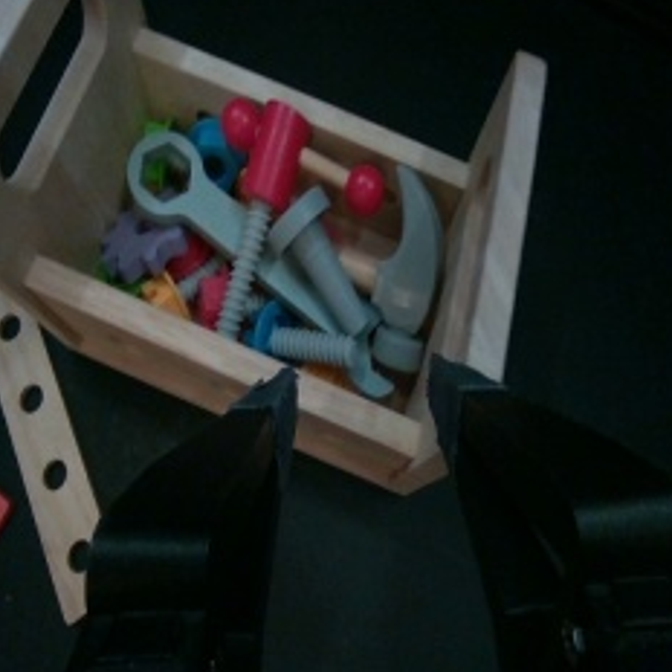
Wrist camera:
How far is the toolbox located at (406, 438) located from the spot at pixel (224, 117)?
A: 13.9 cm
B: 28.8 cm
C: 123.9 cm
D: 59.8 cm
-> A
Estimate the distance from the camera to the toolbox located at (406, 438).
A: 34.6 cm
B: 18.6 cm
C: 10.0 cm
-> B
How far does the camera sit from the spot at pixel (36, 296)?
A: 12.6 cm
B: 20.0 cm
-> B
